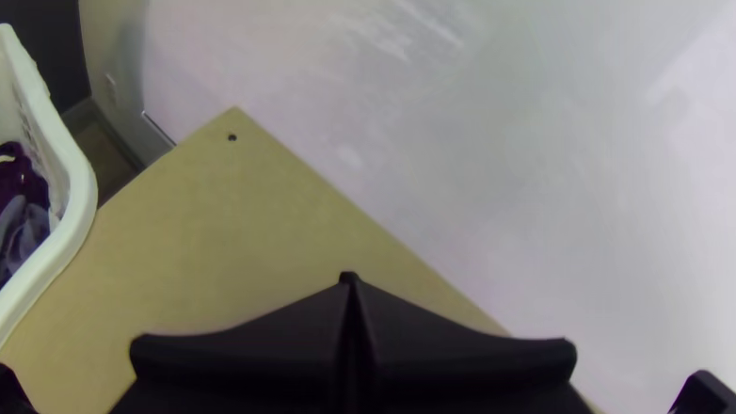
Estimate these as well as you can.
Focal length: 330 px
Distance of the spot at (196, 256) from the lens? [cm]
Approx. 18.0 cm.
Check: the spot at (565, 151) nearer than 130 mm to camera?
No.
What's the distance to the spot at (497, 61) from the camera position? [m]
Approx. 0.242 m.
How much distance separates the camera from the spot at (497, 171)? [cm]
Approx. 30.8 cm.
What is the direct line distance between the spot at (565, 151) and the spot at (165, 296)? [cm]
Approx. 33.4 cm.
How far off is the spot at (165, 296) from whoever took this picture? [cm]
Approx. 15.9 cm.
